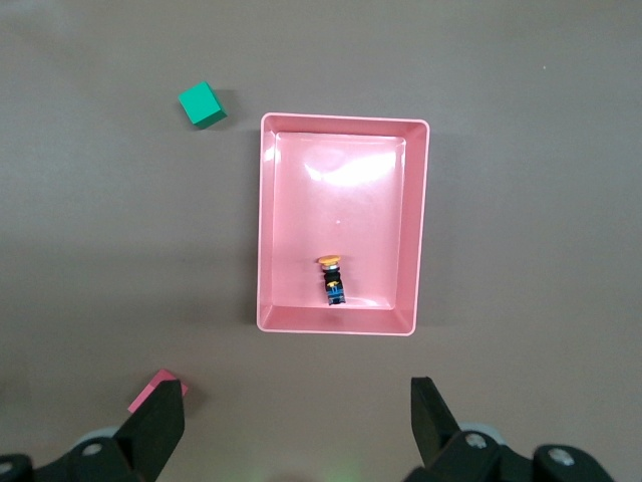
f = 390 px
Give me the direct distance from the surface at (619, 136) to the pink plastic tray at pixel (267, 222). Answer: Somewhere around 61.2 centimeters.
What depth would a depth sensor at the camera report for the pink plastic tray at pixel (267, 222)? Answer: I'd estimate 62.7 centimeters.
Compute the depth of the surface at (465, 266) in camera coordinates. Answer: Approximately 68.0 centimeters.
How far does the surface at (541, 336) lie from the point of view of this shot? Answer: Close to 69.9 centimeters.
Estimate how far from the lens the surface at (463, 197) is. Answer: Somewhere near 66.4 centimeters.
